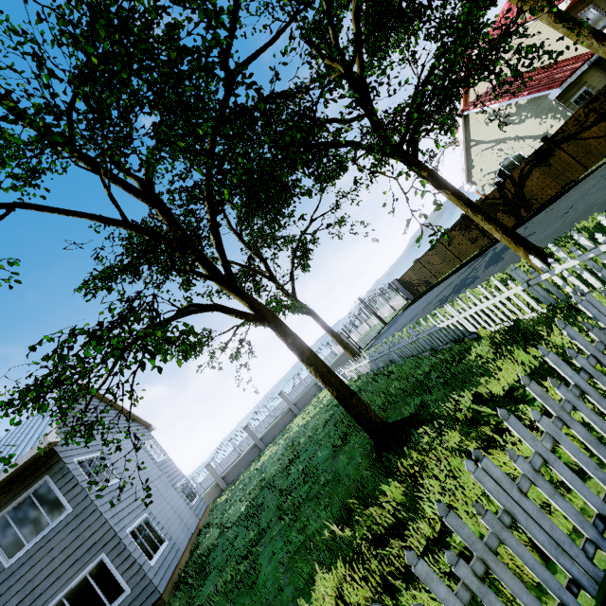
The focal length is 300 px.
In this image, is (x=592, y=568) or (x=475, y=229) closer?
(x=592, y=568)

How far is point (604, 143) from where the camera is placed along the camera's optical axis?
40.1 feet

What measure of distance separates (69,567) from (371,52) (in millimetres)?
18343

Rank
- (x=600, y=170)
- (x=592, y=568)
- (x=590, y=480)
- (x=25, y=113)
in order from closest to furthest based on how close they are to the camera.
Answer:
(x=592, y=568), (x=590, y=480), (x=25, y=113), (x=600, y=170)

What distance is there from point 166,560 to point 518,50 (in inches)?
652

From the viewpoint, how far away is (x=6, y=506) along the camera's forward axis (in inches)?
365

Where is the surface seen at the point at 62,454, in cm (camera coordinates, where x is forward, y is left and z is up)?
(1005, 800, -504)

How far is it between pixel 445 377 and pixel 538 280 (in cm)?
251

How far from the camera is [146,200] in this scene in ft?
21.7

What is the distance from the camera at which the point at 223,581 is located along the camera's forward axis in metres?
6.93

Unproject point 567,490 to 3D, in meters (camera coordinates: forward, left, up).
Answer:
(2.74, -2.39, -1.70)

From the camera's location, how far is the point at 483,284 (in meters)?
10.8

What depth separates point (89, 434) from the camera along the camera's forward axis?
6.05 m

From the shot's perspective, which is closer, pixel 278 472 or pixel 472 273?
pixel 278 472

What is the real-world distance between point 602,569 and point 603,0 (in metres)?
29.0

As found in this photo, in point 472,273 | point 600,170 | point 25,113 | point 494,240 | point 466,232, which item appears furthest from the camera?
point 466,232

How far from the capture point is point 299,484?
28.2 ft

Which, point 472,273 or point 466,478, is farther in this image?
point 472,273

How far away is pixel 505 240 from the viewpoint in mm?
7363

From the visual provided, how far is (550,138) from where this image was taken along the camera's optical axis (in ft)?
43.8

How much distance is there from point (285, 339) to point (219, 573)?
6.62 m

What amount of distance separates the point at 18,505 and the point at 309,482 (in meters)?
9.23

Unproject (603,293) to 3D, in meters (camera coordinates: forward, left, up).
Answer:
(2.99, -2.97, 0.10)
